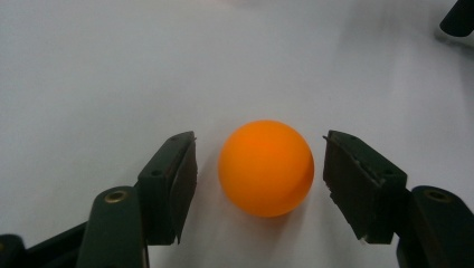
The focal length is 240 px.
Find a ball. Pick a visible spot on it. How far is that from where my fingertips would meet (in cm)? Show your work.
Where the fingertips would meet: pixel (257, 150), depth: about 11.4 cm
Ball: pixel (265, 168), depth: about 8.9 cm
Ahead = object depth - fingertip depth = 8.9 - 11.4 = -2.5 cm
Right of the fingertips: about 0.1 cm
Down from the fingertips: about 0.5 cm
Straight-line distance = sqrt(ahead^2 + right^2 + down^2) = sqrt((-2.5)^2 + 0.1^2 + 0.5^2) = 2.6 cm
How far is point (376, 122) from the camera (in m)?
0.15
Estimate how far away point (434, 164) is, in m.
0.14
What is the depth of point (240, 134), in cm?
9.8
